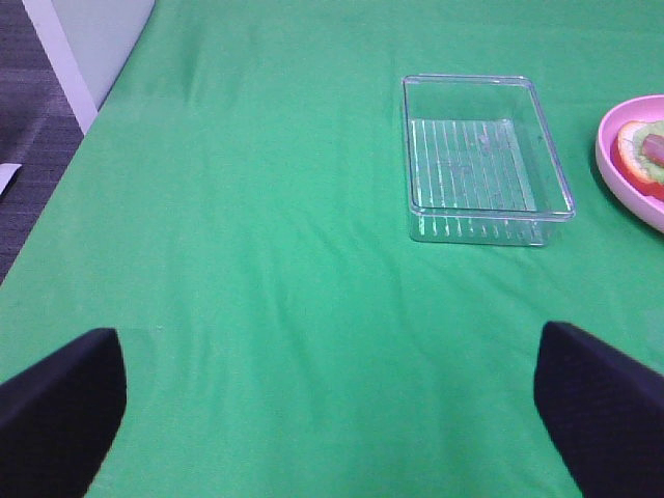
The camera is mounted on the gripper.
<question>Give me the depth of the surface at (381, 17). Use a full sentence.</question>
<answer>The camera's distance to the surface at (381, 17) comes out to 71.4 cm.</answer>
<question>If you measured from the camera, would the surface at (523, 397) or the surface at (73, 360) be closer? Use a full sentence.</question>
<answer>Of the surface at (523, 397) and the surface at (73, 360), the camera is closer to the surface at (73, 360).</answer>
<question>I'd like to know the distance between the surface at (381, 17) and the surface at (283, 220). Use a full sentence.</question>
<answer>The distance from the surface at (381, 17) to the surface at (283, 220) is 39.0 cm.</answer>
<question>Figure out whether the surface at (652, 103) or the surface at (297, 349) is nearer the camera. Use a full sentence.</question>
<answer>Of the surface at (652, 103) and the surface at (297, 349), the one nearer the lens is the surface at (297, 349).</answer>
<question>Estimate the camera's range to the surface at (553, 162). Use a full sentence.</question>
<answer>Measured from the camera, the surface at (553, 162) is 46.5 cm away.</answer>
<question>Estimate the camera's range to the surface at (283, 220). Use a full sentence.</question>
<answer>From the viewpoint of this photo, the surface at (283, 220) is 47.3 cm away.</answer>
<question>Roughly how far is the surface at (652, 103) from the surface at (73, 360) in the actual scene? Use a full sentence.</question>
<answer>The Euclidean distance from the surface at (652, 103) to the surface at (73, 360) measures 61.2 cm.</answer>
